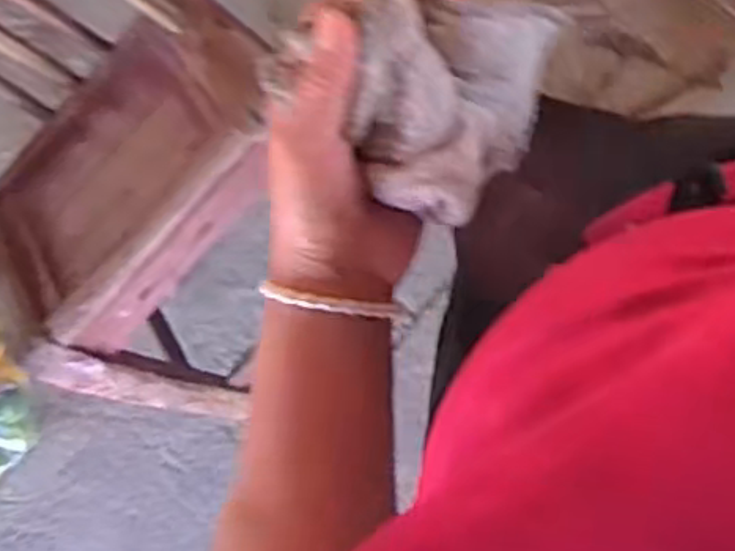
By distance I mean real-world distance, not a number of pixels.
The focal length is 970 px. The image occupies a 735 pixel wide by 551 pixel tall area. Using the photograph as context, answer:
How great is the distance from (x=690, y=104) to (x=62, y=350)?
31.02 inches

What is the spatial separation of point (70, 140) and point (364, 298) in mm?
797

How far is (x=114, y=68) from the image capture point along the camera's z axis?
3.513 ft

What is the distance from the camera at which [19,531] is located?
1.49 m

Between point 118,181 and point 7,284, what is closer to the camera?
point 118,181

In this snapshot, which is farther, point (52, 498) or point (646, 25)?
point (52, 498)

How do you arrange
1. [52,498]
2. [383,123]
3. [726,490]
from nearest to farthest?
1. [726,490]
2. [383,123]
3. [52,498]

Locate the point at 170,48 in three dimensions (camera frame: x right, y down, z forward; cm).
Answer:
(-20.4, -23.8, 101.5)

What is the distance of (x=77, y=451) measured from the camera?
1445 millimetres

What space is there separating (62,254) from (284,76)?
75.1 centimetres

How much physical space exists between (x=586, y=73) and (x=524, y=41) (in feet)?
2.79

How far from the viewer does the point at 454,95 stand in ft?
1.27

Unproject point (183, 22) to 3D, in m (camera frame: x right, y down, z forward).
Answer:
(-0.188, -0.260, 0.997)

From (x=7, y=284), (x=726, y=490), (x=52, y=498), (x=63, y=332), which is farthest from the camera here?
(x=52, y=498)

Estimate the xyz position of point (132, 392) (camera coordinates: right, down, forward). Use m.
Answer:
(-0.251, 0.125, 1.073)

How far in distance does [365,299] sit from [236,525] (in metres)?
0.11

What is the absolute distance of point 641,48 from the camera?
120.1 cm

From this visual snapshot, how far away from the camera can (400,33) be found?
1.221ft

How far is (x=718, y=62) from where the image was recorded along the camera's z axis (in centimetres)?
117.5

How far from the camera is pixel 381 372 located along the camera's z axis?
423mm

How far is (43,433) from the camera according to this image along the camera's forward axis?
1428 mm

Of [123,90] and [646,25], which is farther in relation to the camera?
[646,25]

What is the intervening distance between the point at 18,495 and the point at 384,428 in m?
1.19
